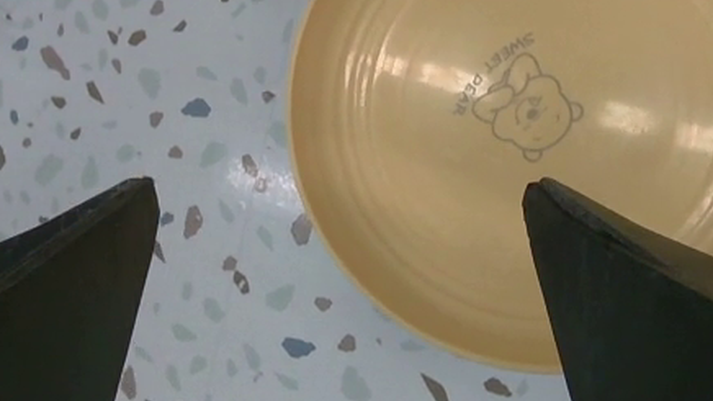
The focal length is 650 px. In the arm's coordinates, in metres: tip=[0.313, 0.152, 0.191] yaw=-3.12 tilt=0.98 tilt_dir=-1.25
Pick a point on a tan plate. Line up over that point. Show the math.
Tan plate: pixel (576, 12)
Spot straight below the gripper: (465, 170)
Offset right in the image ≈ 0.044 m
Offset up in the image ≈ 0.063 m
Image right, in the arm's axes = (cos(yaw), sin(yaw)) = (cos(-3.12), sin(-3.12)) = (-1.000, -0.022)
Image up, in the arm's axes = (-sin(yaw), cos(yaw)) = (0.022, -1.000)
Move = offset right * image right + offset up * image up = 0.044 * (-1.000, -0.022) + 0.063 * (0.022, -1.000) = (-0.043, -0.064) m
New position = tip + move = (0.313, 0.152) + (-0.043, -0.064) = (0.270, 0.088) m
Length of the move = sqrt((-0.043)^2 + (-0.064)^2) = 0.077 m
Lined up before moving (within 0.02 m)? 0.077 >= 0.02, so no
